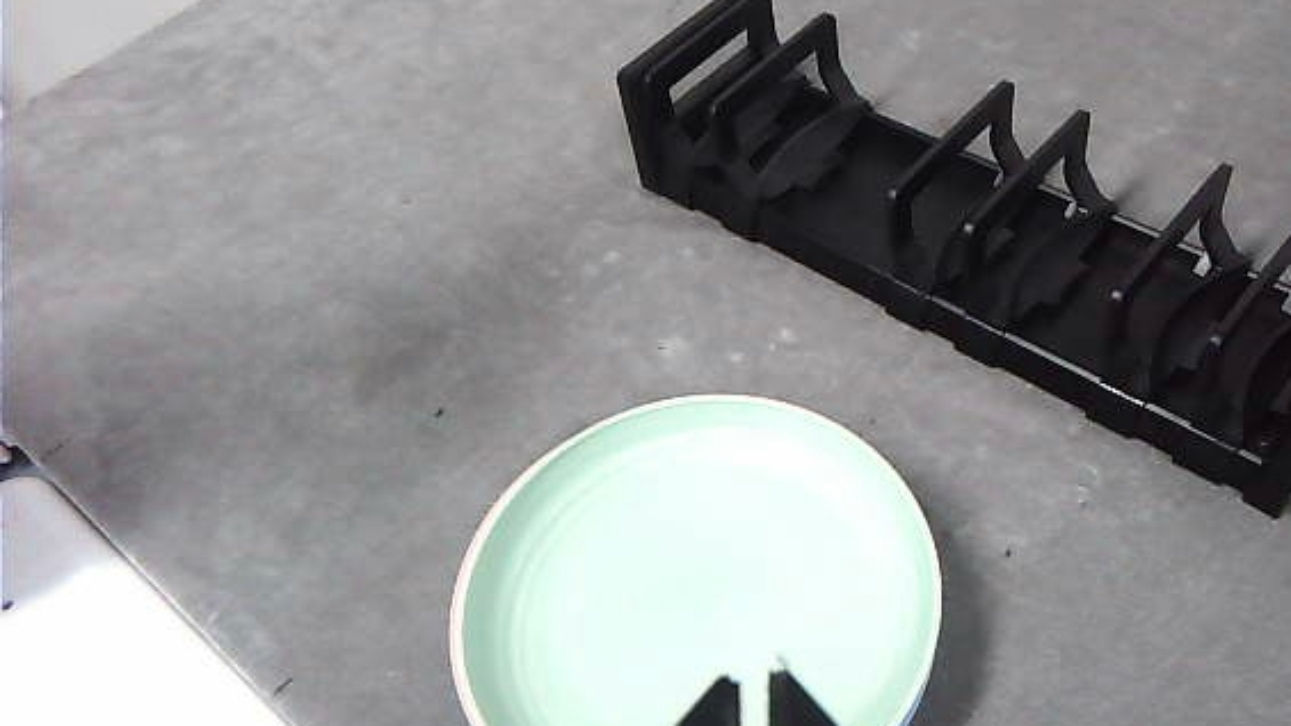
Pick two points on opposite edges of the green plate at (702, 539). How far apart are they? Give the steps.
Physical size: about 20.1 cm
Edge pixels: (455, 594), (935, 633)
Size in the image = sqrt((935 - 455)^2 + (633 - 594)^2) = 482 px
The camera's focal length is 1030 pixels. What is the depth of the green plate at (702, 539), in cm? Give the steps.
Distance from the camera = focal length * physical size / size in the image = 1030 * 20.1 / 482 = 43.0 cm
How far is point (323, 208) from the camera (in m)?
0.654
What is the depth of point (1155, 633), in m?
0.435
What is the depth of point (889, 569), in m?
0.446
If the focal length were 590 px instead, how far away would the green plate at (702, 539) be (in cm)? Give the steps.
Distance from the camera = focal length * physical size / size in the image = 590 * 20.1 / 482 = 24.6 cm
